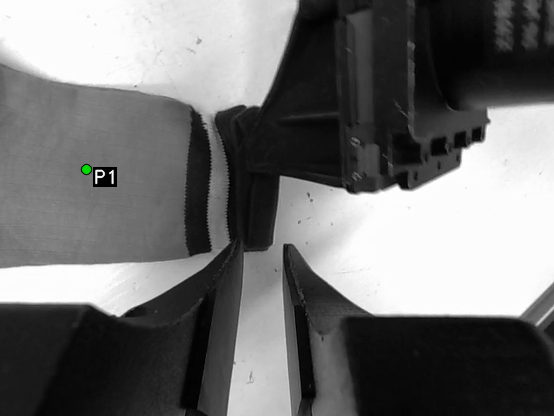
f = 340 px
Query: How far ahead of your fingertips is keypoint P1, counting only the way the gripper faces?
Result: 0.031 m
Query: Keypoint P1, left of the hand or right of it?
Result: Left
